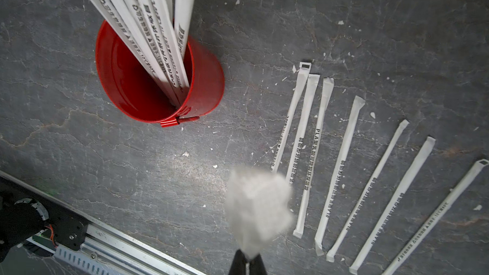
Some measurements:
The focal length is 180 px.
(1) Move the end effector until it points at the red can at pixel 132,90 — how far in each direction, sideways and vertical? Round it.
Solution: 13 cm left and 6 cm up
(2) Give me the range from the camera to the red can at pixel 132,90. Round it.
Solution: 20 cm
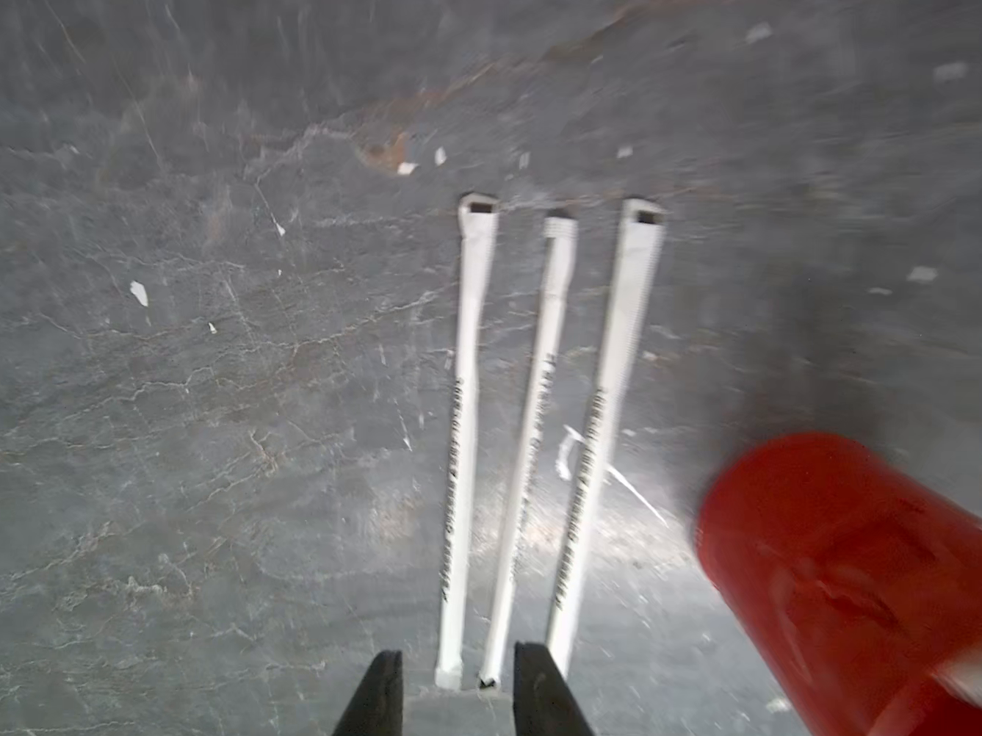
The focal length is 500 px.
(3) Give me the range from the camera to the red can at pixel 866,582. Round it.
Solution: 15 cm
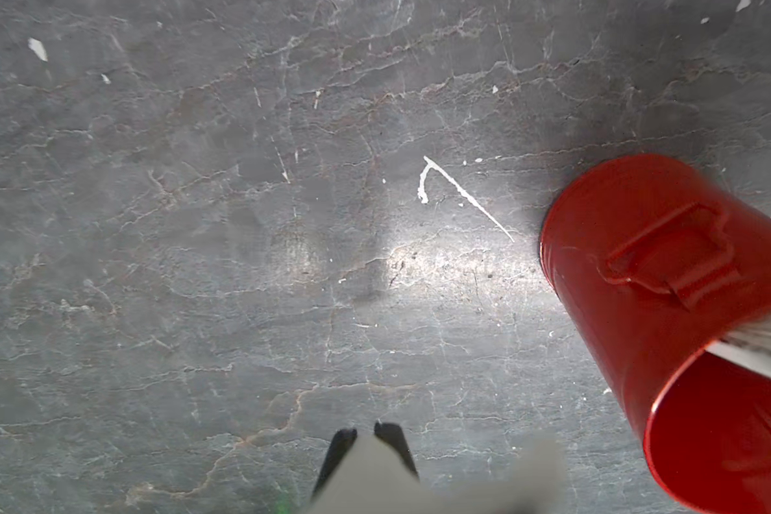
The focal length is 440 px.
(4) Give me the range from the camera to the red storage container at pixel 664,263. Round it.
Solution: 16 cm
